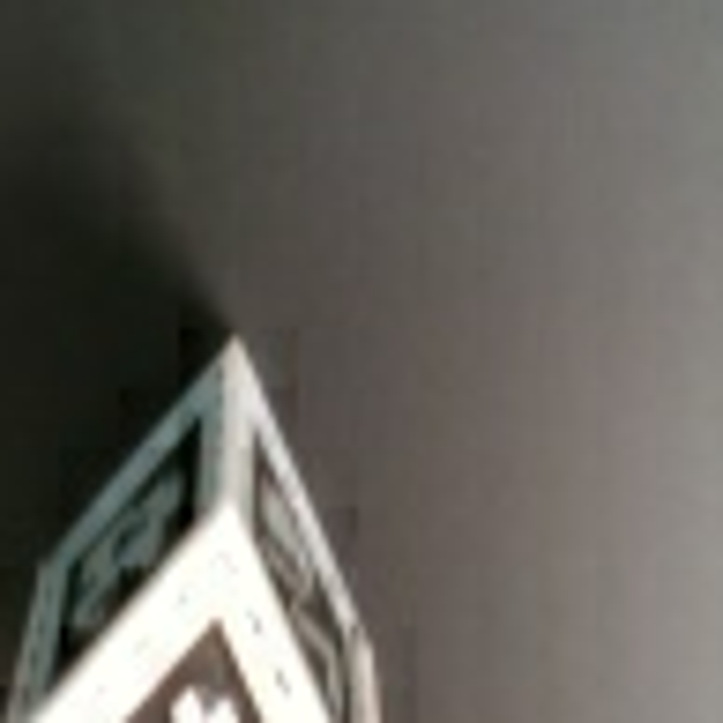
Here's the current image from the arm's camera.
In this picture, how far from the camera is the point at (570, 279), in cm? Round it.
15cm.

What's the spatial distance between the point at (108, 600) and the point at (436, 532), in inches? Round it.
2in.

